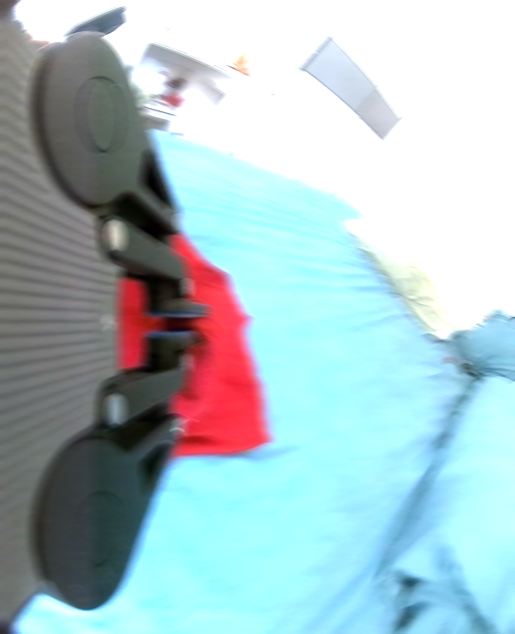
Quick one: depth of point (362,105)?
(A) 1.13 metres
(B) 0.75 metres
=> A
